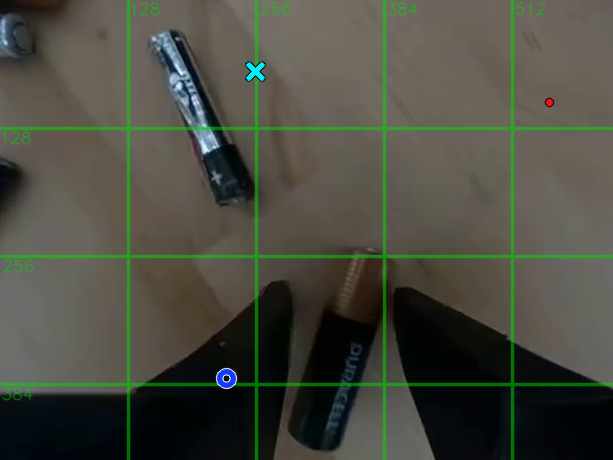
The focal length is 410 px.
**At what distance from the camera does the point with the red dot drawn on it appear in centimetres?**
~10.1 cm.

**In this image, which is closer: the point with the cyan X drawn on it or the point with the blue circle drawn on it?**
The point with the blue circle drawn on it.

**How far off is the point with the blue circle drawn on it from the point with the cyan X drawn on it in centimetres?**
~7.0 cm.

